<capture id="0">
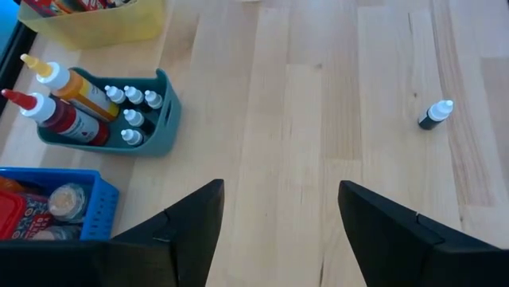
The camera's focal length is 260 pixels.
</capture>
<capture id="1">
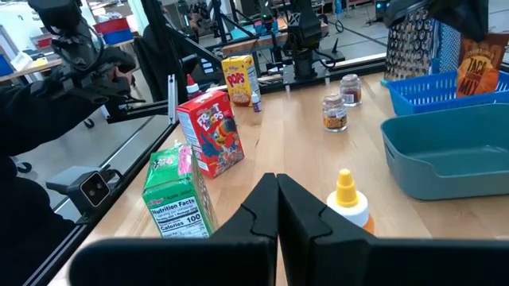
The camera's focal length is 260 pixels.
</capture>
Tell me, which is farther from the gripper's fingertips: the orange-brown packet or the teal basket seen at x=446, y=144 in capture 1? the orange-brown packet
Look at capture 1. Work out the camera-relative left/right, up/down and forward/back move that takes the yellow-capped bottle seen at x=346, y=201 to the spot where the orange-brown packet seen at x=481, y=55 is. 0.253m to the right, 0.160m up and 0.183m forward
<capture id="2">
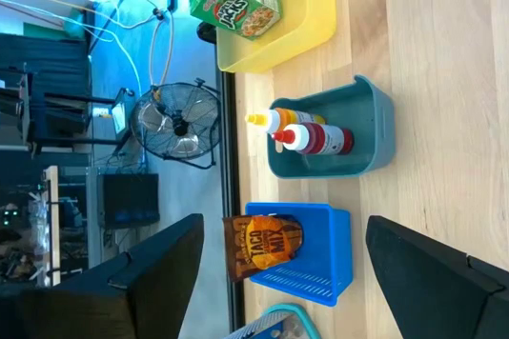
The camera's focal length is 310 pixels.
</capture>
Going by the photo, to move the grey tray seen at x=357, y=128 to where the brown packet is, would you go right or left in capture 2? left
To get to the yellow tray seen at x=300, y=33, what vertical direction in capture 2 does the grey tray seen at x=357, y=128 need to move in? up
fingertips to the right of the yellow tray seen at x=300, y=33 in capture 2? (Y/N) N
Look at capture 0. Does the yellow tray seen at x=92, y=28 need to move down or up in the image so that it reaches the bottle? down
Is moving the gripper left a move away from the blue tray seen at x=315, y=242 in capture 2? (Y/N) Y
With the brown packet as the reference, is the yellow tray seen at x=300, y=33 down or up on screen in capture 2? up
